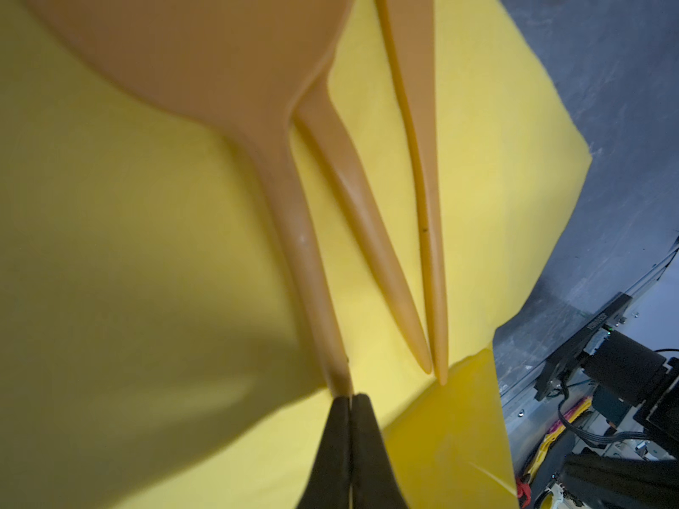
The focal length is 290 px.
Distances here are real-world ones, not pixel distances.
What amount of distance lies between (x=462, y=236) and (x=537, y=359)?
0.23 metres

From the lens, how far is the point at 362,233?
0.257 ft

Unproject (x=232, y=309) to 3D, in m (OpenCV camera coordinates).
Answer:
(-0.026, 0.013, 0.072)

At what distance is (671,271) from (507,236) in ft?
2.11

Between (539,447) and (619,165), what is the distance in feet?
1.99

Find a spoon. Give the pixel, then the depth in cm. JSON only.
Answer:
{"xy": [284, 198], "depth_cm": 6.1}

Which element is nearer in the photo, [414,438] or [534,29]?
[534,29]

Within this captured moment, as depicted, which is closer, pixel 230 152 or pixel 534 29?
pixel 230 152

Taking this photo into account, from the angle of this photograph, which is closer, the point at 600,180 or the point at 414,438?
the point at 414,438

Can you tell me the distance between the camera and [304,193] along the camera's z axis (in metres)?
0.06

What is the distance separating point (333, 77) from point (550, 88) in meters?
0.09

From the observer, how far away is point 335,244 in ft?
0.26

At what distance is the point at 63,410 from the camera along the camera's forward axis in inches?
2.43

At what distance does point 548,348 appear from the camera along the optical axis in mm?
274

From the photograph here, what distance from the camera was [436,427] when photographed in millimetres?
139

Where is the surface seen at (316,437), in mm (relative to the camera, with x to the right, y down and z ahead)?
(-9, 69, 116)

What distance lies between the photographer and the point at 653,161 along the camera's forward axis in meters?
0.20

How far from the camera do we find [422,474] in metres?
0.13
